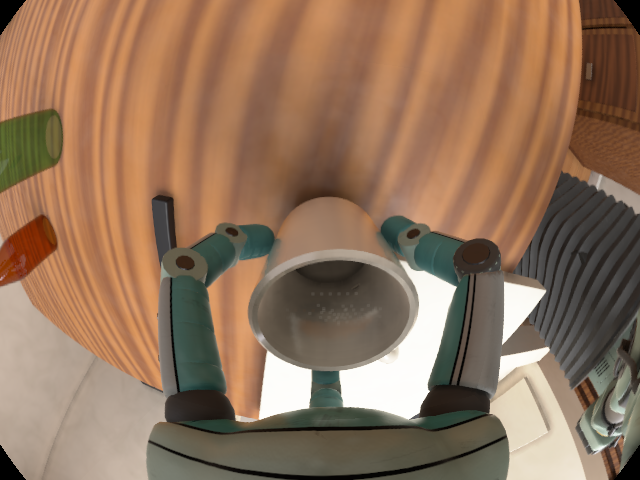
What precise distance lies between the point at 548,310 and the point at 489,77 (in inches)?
24.46

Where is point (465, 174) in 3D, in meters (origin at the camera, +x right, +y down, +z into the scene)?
(0.116, -0.052, 0.152)

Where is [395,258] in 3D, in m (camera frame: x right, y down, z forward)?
(0.029, 0.007, 0.083)

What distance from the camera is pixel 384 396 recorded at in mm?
289

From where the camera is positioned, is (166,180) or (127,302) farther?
(127,302)

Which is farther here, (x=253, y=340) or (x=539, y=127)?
(x=253, y=340)

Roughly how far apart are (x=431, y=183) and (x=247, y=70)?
0.156 meters

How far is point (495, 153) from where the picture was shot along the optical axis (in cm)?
14.1

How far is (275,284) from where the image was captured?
0.120 meters

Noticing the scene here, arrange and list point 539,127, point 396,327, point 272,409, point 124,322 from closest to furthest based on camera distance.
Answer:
point 396,327, point 539,127, point 124,322, point 272,409

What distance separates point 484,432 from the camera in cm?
2.4

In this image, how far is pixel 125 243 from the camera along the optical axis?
186mm

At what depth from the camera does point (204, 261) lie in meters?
0.077

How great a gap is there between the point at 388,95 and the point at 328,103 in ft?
0.135

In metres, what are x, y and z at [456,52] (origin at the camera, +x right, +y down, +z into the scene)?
(0.099, -0.136, 0.105)

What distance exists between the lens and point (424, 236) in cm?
9.0

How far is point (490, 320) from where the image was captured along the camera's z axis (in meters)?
0.047

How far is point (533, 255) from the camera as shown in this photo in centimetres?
39.9

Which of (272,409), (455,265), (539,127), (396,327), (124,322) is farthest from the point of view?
(272,409)

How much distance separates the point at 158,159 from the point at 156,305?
0.611 ft

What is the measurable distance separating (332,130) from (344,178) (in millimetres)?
35

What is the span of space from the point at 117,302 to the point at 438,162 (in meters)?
0.426

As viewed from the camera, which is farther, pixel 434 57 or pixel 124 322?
pixel 124 322
